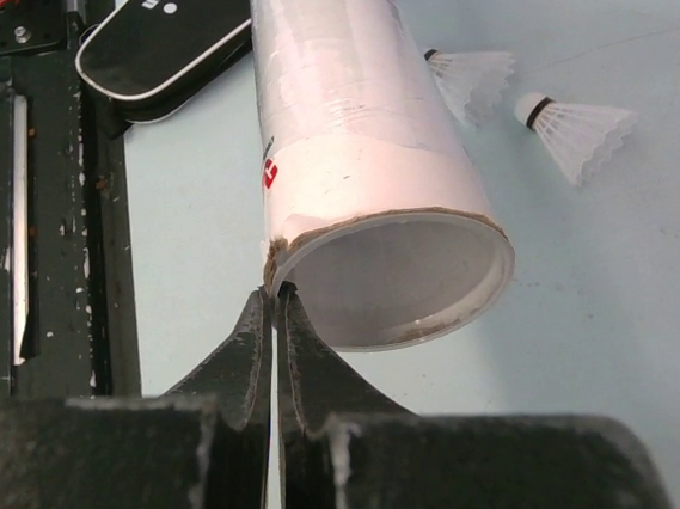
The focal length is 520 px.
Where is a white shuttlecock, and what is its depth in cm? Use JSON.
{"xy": [471, 73], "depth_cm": 38.7}
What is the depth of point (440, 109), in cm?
15.4
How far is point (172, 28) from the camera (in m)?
0.432
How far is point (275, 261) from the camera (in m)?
0.132
